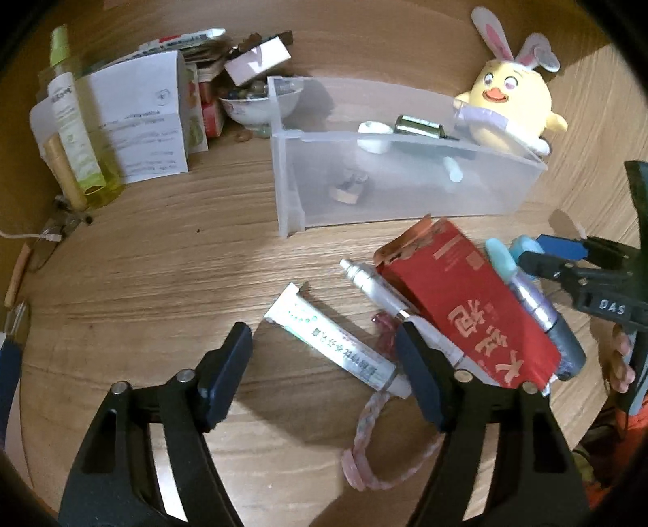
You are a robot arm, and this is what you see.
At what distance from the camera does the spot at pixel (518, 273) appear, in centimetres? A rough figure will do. Depth: 12 cm.
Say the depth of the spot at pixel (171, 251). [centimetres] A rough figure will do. About 16 cm from the camera.
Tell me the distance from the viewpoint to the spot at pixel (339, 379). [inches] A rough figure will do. The spot at pixel (339, 379) sits about 5 in away.
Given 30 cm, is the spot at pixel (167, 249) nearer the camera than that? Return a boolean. True
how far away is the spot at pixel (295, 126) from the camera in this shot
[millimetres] 252 mm.
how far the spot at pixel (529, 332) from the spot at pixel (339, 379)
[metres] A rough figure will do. Roughly 0.11 m in a straight line.
